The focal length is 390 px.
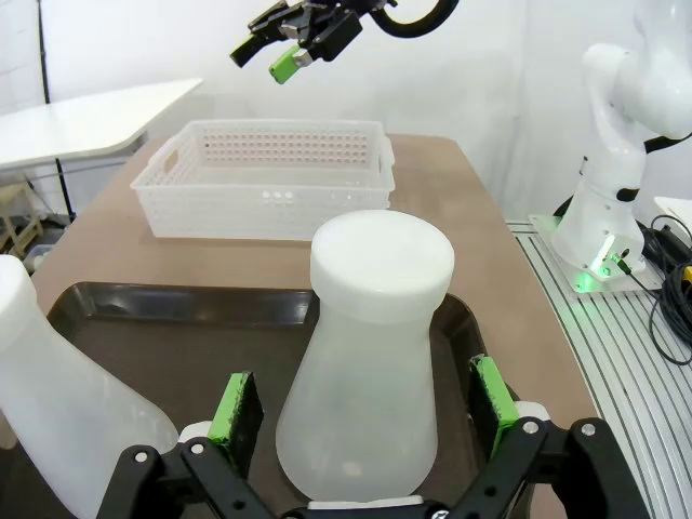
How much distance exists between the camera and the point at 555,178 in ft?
4.66

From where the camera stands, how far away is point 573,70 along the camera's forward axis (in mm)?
1167

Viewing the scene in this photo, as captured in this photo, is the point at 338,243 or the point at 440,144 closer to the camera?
the point at 338,243

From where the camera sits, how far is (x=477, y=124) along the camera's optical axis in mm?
1343

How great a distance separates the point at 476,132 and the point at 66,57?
5.423ft

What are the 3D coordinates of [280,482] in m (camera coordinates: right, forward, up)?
(-0.043, 0.229, -0.144)

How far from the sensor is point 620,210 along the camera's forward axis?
56.5 cm

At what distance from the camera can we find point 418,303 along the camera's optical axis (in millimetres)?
127

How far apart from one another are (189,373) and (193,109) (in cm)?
127.2

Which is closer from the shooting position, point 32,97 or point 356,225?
point 356,225

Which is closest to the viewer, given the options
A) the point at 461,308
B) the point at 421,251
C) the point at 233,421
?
the point at 233,421

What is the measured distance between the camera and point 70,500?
15.8cm

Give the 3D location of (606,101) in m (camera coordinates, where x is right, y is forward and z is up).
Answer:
(0.430, 0.506, 0.270)

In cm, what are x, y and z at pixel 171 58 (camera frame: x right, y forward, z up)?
(-62.0, 116.7, 73.3)

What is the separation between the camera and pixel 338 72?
4.063 feet

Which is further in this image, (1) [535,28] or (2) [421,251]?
(1) [535,28]

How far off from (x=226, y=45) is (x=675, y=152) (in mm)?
1800

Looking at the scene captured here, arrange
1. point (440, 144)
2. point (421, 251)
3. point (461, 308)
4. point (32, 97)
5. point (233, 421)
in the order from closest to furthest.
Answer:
point (233, 421), point (421, 251), point (461, 308), point (440, 144), point (32, 97)

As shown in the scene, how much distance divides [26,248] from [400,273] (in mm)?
2433

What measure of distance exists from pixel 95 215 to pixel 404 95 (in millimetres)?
1125

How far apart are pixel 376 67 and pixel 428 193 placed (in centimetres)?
90.0

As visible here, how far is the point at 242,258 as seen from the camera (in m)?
0.41

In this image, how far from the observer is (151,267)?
0.40m
